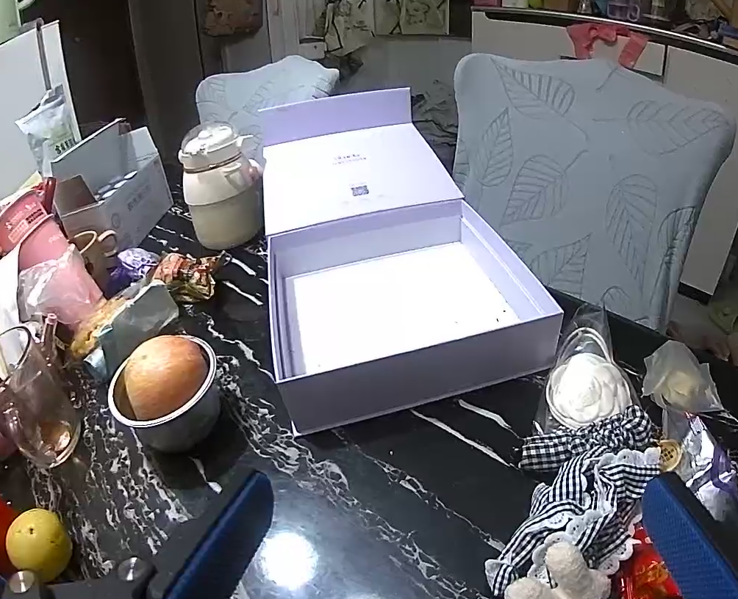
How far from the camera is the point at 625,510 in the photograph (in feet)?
0.697

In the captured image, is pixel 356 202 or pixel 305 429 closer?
pixel 305 429

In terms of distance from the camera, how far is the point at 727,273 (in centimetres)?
147.5

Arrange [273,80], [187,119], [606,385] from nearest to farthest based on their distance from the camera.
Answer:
[606,385], [273,80], [187,119]

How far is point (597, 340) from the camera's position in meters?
0.325

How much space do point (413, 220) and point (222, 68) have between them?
266.5 cm

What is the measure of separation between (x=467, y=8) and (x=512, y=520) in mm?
2824

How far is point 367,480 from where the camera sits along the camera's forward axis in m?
0.297

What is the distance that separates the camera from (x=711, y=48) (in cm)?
97.7

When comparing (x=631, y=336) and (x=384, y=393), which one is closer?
(x=384, y=393)

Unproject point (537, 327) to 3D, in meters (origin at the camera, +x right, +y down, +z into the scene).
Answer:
(0.128, 0.021, 0.326)

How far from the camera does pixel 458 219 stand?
1.667 ft

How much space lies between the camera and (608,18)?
129.3 cm

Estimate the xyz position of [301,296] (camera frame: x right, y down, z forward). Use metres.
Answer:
(-0.072, -0.004, 0.473)

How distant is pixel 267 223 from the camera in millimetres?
490

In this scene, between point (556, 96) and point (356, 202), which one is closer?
point (356, 202)

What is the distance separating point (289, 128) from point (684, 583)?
66.3cm

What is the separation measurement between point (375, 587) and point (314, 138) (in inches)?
22.62

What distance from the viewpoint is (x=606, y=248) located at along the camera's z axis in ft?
1.942

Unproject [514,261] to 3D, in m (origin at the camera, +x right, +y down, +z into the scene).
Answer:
(0.132, -0.036, 0.395)

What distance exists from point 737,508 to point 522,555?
149 mm

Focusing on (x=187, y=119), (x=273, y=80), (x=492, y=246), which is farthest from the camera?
(x=187, y=119)

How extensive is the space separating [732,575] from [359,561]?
0.241 m
